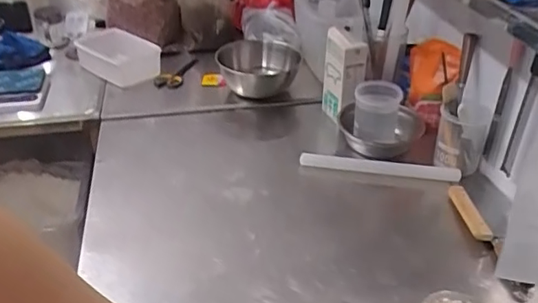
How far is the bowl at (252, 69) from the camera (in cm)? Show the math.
Edges: (214, 59), (301, 59)
Actual size ≈ 23.7 cm
Apparent size = 301 - 214 = 87 px
Focal length ≈ 540 px
Depth = focal length × actual size / apparent size = 540 × 23.7 / 87 = 147.1 cm
